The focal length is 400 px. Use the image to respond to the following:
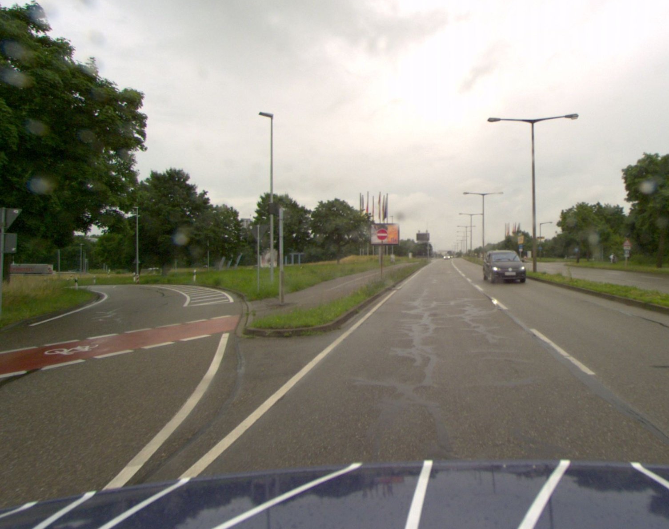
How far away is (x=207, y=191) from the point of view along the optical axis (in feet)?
209

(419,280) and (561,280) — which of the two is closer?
(561,280)

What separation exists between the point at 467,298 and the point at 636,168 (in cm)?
2652

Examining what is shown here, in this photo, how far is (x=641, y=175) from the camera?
2854cm

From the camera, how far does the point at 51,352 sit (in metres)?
10.1

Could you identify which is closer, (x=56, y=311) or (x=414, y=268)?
(x=56, y=311)

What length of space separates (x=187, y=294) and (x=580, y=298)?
69.6 ft

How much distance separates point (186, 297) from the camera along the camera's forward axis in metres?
23.2

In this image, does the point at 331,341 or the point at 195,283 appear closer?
the point at 331,341

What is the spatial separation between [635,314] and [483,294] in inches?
264

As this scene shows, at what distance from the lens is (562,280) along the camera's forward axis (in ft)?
56.0

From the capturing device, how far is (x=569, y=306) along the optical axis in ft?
35.1

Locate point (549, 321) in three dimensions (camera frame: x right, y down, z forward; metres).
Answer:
(5.00, 1.35, 8.55)

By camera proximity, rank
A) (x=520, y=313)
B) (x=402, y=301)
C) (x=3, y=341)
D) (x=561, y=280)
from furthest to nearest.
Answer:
(x=561, y=280) > (x=402, y=301) > (x=3, y=341) > (x=520, y=313)

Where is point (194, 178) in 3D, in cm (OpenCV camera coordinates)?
(-1833, -1207, 6274)

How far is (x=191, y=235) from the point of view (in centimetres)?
5729

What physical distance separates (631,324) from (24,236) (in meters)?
28.3

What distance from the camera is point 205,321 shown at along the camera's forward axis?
12950mm

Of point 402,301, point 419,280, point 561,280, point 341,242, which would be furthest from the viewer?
point 341,242

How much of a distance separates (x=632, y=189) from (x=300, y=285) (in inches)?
1143

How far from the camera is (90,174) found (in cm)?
1829

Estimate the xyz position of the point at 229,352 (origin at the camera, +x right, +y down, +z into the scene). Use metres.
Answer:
(-1.76, 1.58, 8.02)

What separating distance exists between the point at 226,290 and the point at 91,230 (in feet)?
38.5
